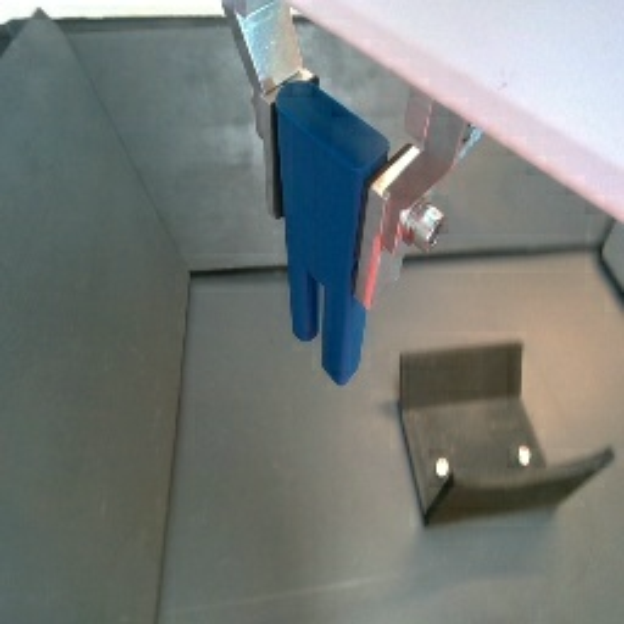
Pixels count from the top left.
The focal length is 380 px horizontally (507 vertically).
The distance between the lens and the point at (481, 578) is 292 mm.
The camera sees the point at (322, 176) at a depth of 119 mm.
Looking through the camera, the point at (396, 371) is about 380 mm away.
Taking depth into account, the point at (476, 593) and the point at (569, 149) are 300 mm apart.
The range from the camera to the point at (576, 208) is 467 mm.
